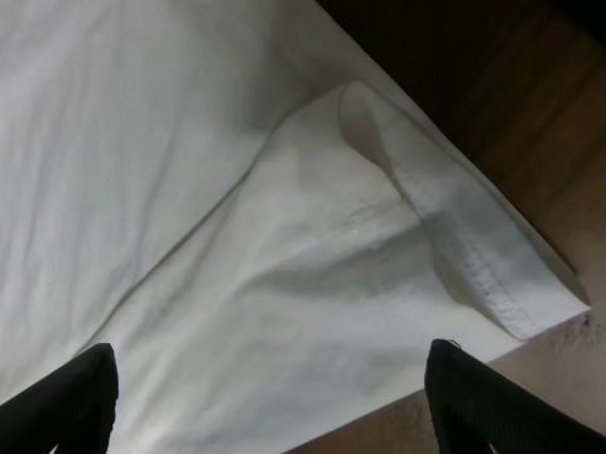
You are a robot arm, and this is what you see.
Question: What's the forward offset of the white fabric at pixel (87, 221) from the fingertips along the tool axis?
Answer: roughly 13.1 cm

Question: Test item: indicate whether the white fabric is located left or right of the gripper.
Answer: left

